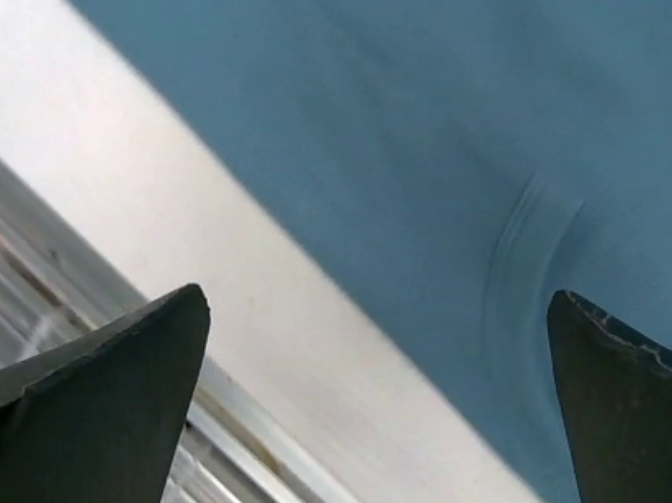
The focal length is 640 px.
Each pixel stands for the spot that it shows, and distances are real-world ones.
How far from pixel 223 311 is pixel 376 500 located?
108 millimetres

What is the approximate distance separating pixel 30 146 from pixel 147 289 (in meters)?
0.089

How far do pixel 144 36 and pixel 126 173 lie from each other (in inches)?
2.41

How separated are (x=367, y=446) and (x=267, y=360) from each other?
5.8 centimetres

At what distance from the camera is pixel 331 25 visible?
256 millimetres

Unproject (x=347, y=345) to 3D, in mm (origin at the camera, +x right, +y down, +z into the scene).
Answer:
(5, 40, 276)

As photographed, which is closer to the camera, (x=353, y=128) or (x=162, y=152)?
(x=353, y=128)

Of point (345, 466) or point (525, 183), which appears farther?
point (345, 466)

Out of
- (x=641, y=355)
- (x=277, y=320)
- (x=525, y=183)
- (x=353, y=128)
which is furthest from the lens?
(x=277, y=320)

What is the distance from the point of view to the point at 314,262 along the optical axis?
275mm

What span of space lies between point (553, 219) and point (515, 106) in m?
0.045

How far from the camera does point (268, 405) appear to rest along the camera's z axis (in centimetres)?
29.5

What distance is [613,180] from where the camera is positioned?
0.228 m

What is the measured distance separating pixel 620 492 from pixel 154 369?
85mm

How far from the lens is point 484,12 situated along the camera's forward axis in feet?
0.769

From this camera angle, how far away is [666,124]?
219 millimetres

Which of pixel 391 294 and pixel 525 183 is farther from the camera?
pixel 391 294

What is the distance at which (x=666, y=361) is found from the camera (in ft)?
0.311

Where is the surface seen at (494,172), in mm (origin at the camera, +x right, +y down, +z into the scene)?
(61, -31, 242)

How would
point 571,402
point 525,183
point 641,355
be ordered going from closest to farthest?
1. point 641,355
2. point 571,402
3. point 525,183

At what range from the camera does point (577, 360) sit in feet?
0.407

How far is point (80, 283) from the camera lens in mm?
320

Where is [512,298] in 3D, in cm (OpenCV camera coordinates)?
(7.0, 1.8, 24.8)
